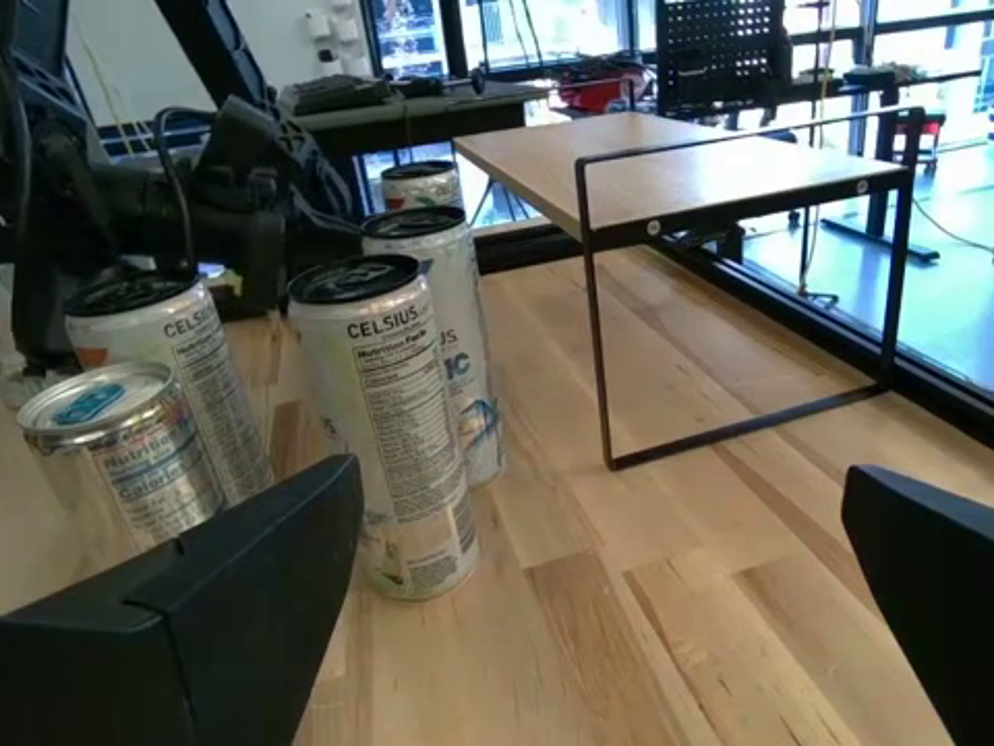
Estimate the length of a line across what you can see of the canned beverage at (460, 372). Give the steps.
Real size: about 15.8 cm
Edges: (407, 213), (494, 472)
Size in pixels = sqrt((494 - 407)^2 + (472 - 213)^2) = 273 px
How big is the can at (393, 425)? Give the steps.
Real size: about 16.0 cm
Edges: (347, 260), (440, 591)
Size in pixels = sqrt((440 - 347)^2 + (591 - 260)^2) = 344 px
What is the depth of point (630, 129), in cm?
61.2
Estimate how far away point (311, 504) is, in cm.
8.3
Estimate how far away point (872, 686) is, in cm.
25.9
